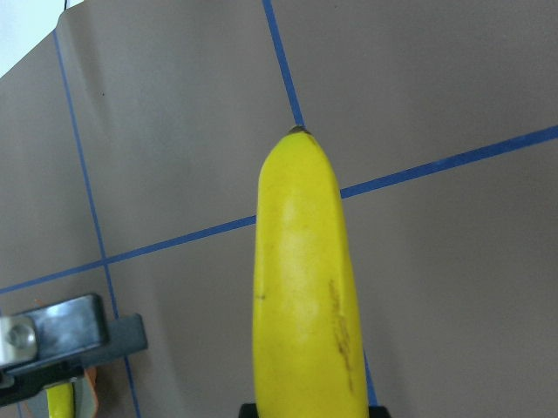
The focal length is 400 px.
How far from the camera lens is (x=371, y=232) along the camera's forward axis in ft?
1.340

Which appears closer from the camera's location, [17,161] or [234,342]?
[234,342]

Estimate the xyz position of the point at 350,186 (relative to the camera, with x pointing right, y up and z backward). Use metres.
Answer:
(0.074, 0.022, -0.417)

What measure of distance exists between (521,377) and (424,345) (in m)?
0.083

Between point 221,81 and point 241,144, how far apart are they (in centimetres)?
8.4

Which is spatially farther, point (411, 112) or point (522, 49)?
point (411, 112)

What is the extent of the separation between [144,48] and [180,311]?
37.2cm

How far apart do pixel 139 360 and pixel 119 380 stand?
69 mm

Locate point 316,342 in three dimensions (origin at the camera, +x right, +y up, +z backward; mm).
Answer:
(13, -47, -140)

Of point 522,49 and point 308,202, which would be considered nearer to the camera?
point 308,202

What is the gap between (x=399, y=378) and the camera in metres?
0.404

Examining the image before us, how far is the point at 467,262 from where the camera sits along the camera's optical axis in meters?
0.363

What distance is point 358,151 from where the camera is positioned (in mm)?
410

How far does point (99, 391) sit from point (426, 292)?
1.910 ft

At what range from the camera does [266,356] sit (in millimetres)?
148

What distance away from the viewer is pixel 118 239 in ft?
2.049

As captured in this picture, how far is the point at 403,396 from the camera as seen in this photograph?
0.403 meters

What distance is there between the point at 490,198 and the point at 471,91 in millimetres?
95

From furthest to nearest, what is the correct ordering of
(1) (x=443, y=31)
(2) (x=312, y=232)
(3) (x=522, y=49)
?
(1) (x=443, y=31) > (3) (x=522, y=49) > (2) (x=312, y=232)

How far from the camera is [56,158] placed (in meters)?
0.698

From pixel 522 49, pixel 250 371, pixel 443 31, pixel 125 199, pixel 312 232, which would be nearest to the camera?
pixel 312 232

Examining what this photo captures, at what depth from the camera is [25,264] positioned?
0.782 m

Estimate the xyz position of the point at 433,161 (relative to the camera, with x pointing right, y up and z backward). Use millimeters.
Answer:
(143, 43, -372)
